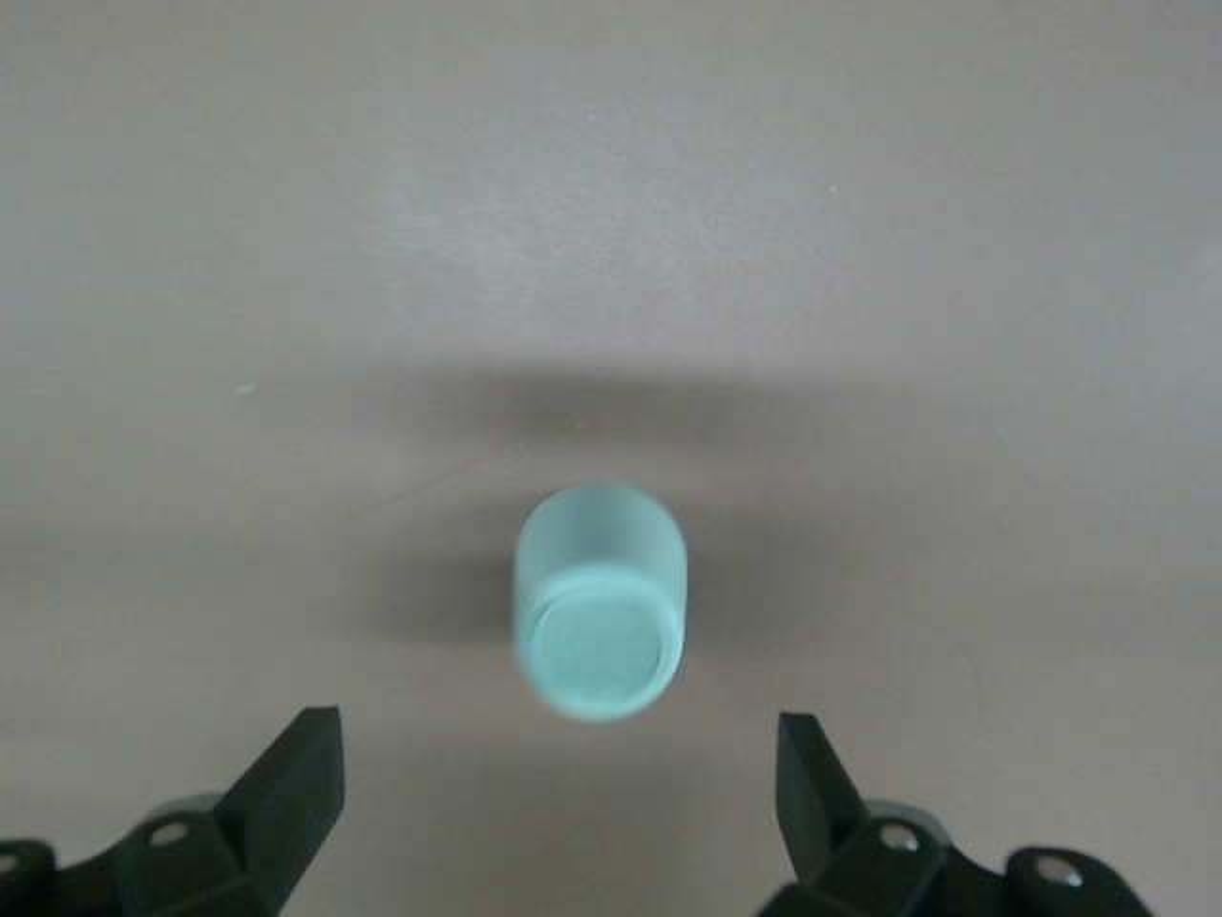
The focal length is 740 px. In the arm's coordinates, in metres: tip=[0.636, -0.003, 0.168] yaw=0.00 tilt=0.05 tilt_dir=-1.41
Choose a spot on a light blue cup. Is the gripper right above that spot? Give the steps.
Light blue cup: pixel (600, 562)
Spot straight below the gripper: (577, 610)
Error right in the image ≈ 0.007 m
Error up in the image ≈ 0.014 m
Image right, in the arm's axes = (cos(yaw), sin(yaw)) = (cos(0.00), sin(0.00)) = (1.000, 0.000)
Image up, in the arm's axes = (-sin(yaw), cos(yaw)) = (0.000, 1.000)
Move = error right × image right + error up × image up = 0.007 × (1.000, 0.000) + 0.014 × (0.000, 1.000) = (0.007, 0.014) m
Target = tip + move = (0.636, -0.003) + (0.007, 0.014) = (0.643, 0.011) m
Length of the move = √(0.007² + 0.014²) = 0.016 m
Lined up (within 0.02 m)? 0.016 < 0.02, so yes
